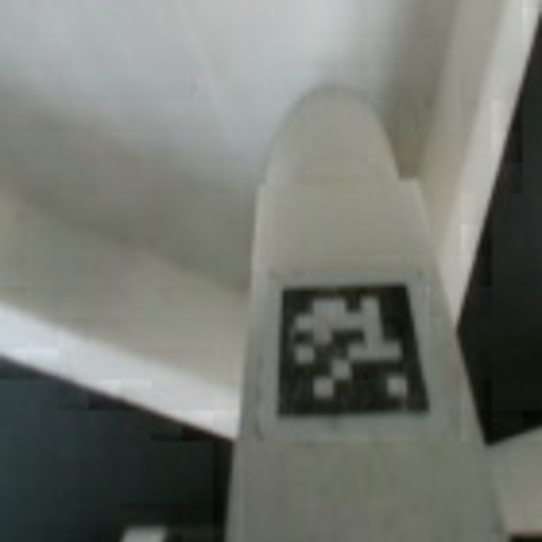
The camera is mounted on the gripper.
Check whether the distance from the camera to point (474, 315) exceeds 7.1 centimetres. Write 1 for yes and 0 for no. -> 1
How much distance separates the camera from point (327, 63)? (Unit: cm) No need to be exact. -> Roughly 14 centimetres from the viewpoint.
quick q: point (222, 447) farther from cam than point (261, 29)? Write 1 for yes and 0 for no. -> 1
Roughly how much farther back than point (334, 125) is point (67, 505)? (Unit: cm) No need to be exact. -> 4 centimetres behind.
